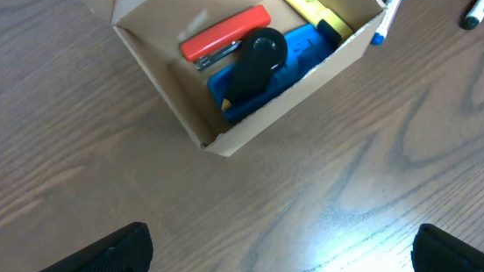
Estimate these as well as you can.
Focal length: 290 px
<question>The black-capped white marker, left or right of the fingertips, and how much? (in centimeters)</question>
<answer>21.6 cm to the right, roughly.</answer>
<question>Distance from the jaw tips to the black-capped white marker along the approach axis? (in centimeters)</question>
<answer>I'd say 27.0 cm.</answer>
<question>wrist camera: gripper needs up or down to point at the black-capped white marker?</question>
<answer>It has to go up to point at the black-capped white marker.</answer>
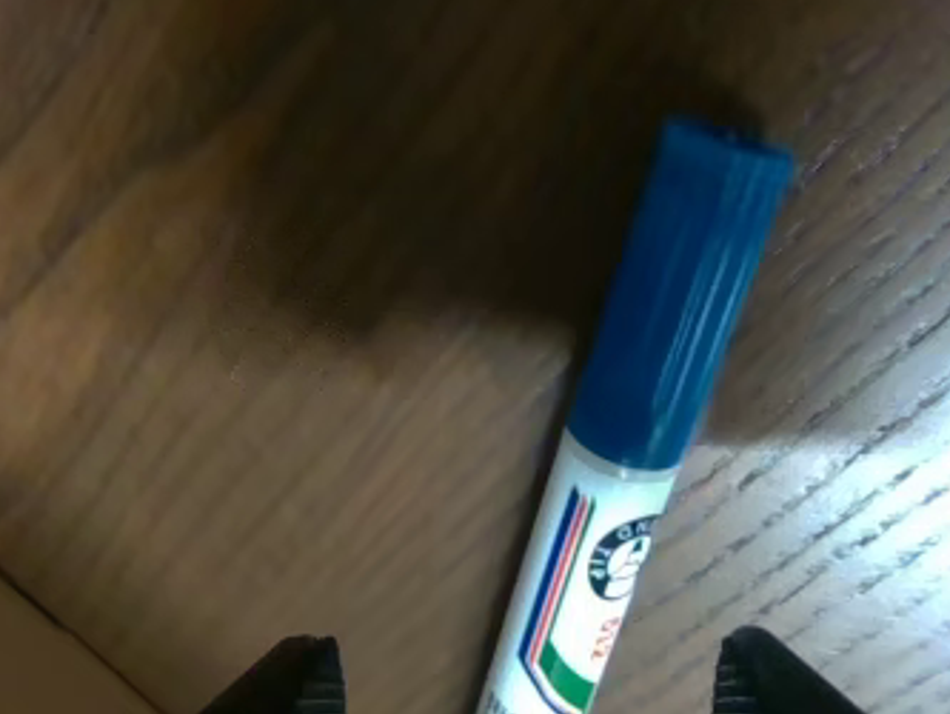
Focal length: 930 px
<question>The blue-capped white marker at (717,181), left or right of the fingertips, and how much? (in centimeters)</question>
<answer>2.0 cm to the right, roughly.</answer>
<question>Distance from the jaw tips to the blue-capped white marker along the approach axis? (in centimeters)</question>
<answer>I'd say 2.2 cm.</answer>
<question>wrist camera: gripper needs up or down to point at the blue-capped white marker?</question>
<answer>It has to go up to point at the blue-capped white marker.</answer>
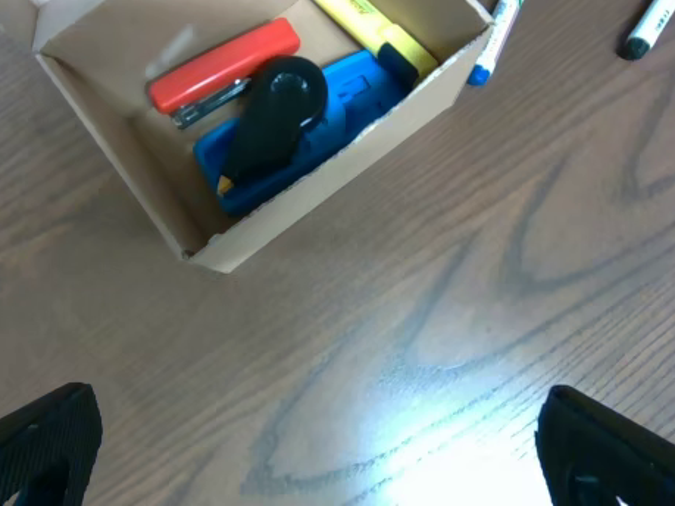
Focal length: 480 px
<question>The blue-capped white marker at (505,6), left or right of the fingertips, and how much? (in centimeters)</question>
<answer>12.9 cm to the right, roughly.</answer>
<question>Distance from the jaw tips to the black-capped white marker at (655,19) along the approach axis? (in centimeters)</question>
<answer>I'd say 27.5 cm.</answer>
<question>wrist camera: gripper needs up or down to point at the black-capped white marker at (655,19)?</question>
<answer>It has to go up to point at the black-capped white marker at (655,19).</answer>
